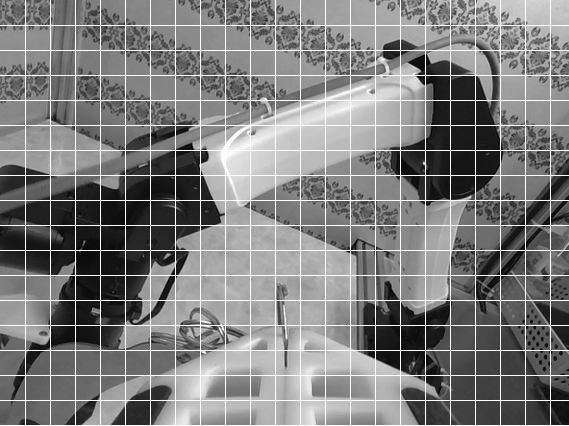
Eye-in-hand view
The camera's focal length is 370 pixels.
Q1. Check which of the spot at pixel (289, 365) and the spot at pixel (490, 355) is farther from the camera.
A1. Comparing the spot at pixel (289, 365) with the spot at pixel (490, 355), the object at greater depth is the spot at pixel (490, 355).

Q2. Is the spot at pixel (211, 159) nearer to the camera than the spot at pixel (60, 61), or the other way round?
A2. When the spot at pixel (60, 61) and the spot at pixel (211, 159) are compared by distance to the camera, the closer is the spot at pixel (211, 159).

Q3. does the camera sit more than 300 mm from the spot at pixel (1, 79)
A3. Yes

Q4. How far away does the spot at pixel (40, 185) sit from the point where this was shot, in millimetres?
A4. The spot at pixel (40, 185) lies at roughly 222 mm from the camera.

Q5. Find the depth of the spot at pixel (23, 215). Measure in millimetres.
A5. The image puts the spot at pixel (23, 215) at a depth of 244 mm.

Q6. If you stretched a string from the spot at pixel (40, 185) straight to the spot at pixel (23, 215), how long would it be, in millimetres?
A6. The actual distance between the spot at pixel (40, 185) and the spot at pixel (23, 215) is close to 38 mm.

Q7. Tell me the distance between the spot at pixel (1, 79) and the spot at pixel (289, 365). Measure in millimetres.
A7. Measured point to point, the spot at pixel (1, 79) and the spot at pixel (289, 365) are 826 mm apart.

